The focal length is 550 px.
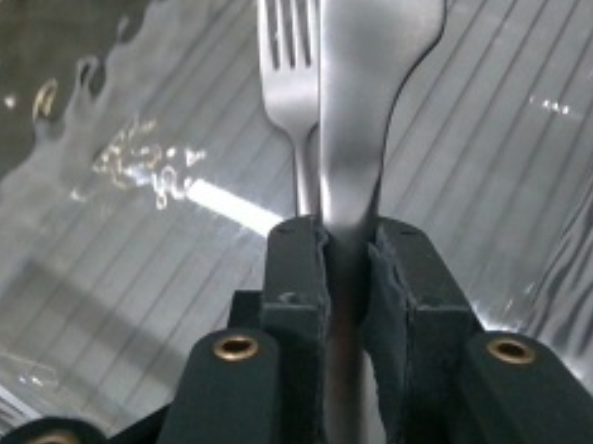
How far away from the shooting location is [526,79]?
198 mm

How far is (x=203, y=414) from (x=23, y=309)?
0.470ft

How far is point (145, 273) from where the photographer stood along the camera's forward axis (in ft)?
0.58

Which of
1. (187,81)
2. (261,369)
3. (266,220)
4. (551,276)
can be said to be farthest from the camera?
(187,81)

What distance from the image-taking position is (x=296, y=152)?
19.0cm

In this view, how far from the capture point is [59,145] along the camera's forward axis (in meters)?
0.17

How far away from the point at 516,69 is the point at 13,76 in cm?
16.6

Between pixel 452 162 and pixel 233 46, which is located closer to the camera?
pixel 452 162

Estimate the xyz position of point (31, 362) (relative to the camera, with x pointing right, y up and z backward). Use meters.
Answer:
(-0.083, -0.044, -0.170)

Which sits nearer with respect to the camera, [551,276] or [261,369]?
[261,369]

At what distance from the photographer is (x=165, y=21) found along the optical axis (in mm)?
192

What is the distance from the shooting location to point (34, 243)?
183 mm

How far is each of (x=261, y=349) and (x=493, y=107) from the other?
15.6 cm

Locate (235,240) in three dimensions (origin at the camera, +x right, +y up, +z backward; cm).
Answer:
(-2.0, -0.6, -18.1)

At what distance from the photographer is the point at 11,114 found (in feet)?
0.50

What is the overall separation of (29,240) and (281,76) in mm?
103

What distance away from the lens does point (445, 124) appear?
19.3 centimetres

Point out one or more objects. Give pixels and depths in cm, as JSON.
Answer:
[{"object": "metal utensil", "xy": [369, 79], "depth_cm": 9.2}, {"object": "fork", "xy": [293, 56], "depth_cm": 19.9}]
